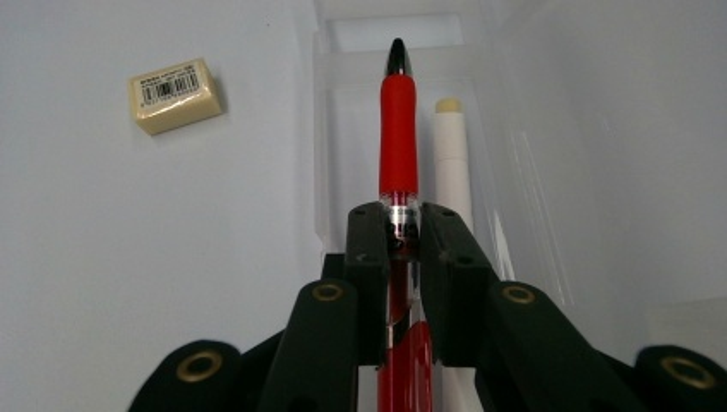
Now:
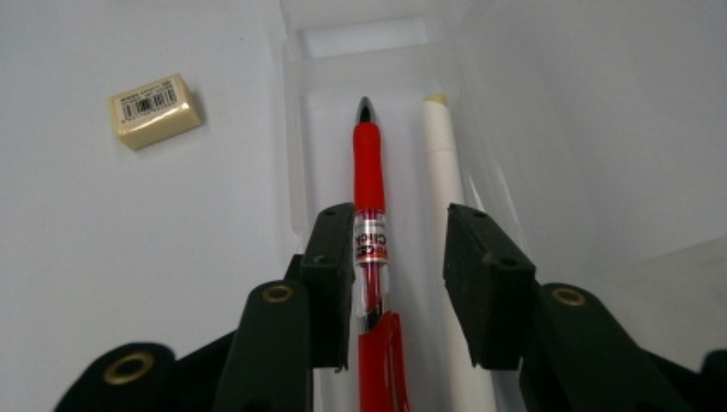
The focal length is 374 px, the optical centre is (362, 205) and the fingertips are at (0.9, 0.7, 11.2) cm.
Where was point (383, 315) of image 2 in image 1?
[411, 323]
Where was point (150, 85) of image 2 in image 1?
[172, 69]
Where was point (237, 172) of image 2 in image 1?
[258, 166]
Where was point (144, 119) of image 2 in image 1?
[165, 103]
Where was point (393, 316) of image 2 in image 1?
[422, 325]
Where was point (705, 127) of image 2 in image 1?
out of view
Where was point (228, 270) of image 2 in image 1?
[246, 272]
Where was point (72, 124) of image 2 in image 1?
[89, 104]
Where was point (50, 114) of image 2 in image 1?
[66, 92]
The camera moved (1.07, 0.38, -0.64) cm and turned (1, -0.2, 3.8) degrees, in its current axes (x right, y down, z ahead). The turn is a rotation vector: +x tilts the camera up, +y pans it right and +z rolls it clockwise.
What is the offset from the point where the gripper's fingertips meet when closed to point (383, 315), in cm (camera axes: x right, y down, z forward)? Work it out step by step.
Same point in image 1: (411, 323)
Lens distortion: small
Without the rotation = (411, 323) rotated by (-1, 0.2, -3.8) degrees = (421, 327)
Shift in x = 421 - 383 = 38 px
Pixels from centre = 421 - 362 = 59 px
Depth = (focal length * move right - pixels from centre * move ahead) / shift = (374 * 1.07 - 59 * (-0.64)) / 38 = (400.18 - (-37.76)) / 38 = 437.94 / 38 = 11.5 cm
Right of the camera = (x - centre x) * depth / focal length = (383 - 362) * 11.5 / 374 = 0.6 cm
Down from the camera = (y - centre y) * depth / focal length = (315 - 205) * 11.5 / 374 = 3.4 cm
Offset = (right, down, depth) - fingertips = (0.6, 3.4, 11.5) - (0.9, 0.7, 11.2) = (-0.3, 2.7, 0.3) cm
Is that point where the fingertips would close? no
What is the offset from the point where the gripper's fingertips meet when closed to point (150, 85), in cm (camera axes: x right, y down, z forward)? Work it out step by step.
Same point in image 1: (172, 69)
Lens distortion: small
Without the rotation = (172, 69) rotated by (-1, 0.2, -3.8) degrees = (166, 89)
Shift in x = 166 - 150 = 16 px
Pixels from centre = 166 - 362 = -196 px
Depth = (focal length * move right - pixels from centre * move ahead) / shift = (374 * 1.07 - (-196) * (-0.64)) / 16 = (400.18 - 125.44) / 16 = 274.74 / 16 = 17.2 cm
Right of the camera ≈ -9.9 cm
Down from the camera ≈ -5.6 cm
Offset = (right, down, depth) - fingertips = (-9.9, -5.6, 17.2) - (0.9, 0.7, 11.2) = (-10.8, -6.3, 6.0) cm
Is that point where the fingertips would close? no
